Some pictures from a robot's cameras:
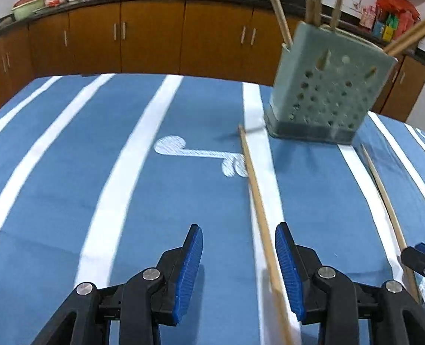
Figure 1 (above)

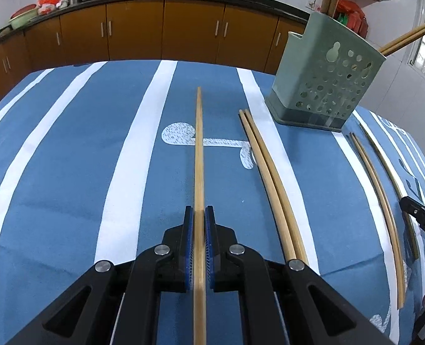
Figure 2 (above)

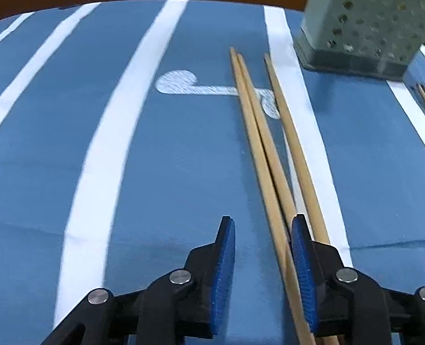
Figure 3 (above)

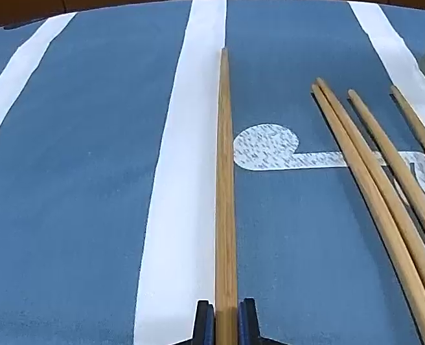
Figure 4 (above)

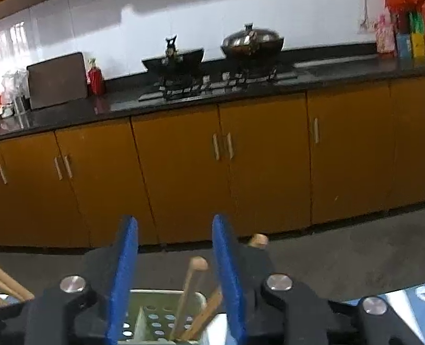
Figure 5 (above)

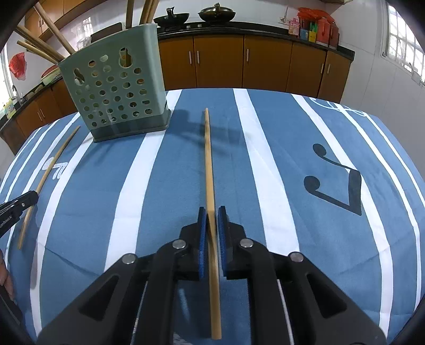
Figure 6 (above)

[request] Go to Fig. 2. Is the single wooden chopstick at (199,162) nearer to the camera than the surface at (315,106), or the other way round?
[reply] single wooden chopstick at (199,162)
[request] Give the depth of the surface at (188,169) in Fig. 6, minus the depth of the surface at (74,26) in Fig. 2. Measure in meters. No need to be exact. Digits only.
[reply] -0.56
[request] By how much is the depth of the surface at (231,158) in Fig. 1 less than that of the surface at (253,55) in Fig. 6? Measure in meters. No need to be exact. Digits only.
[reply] 0.77
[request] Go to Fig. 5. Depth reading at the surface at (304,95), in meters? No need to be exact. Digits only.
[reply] 1.28
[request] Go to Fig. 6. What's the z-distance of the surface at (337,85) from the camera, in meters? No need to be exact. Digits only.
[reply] 1.11
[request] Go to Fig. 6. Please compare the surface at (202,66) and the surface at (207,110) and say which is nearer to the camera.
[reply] surface at (207,110)
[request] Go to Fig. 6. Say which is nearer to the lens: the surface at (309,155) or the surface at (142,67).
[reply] surface at (142,67)
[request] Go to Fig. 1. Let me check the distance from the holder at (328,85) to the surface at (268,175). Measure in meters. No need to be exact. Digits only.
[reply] 0.12
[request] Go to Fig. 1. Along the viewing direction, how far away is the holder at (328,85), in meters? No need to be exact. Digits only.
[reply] 0.22
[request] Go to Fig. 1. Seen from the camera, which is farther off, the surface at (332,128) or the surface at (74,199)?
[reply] surface at (332,128)
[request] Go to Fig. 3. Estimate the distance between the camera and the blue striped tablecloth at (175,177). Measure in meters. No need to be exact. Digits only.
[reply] 0.16
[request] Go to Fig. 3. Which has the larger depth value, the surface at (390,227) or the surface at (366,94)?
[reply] surface at (366,94)
